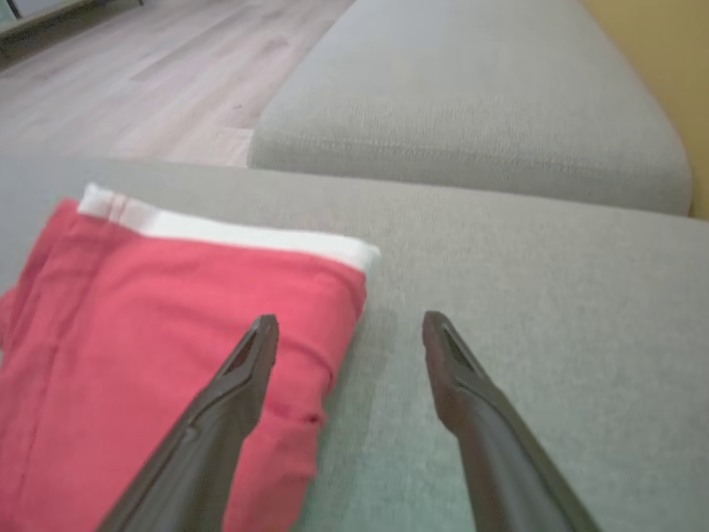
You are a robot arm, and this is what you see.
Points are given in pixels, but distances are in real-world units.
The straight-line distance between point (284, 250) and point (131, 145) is 122 centimetres.
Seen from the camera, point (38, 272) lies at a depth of 15 centimetres.
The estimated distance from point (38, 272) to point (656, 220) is 41 centimetres.
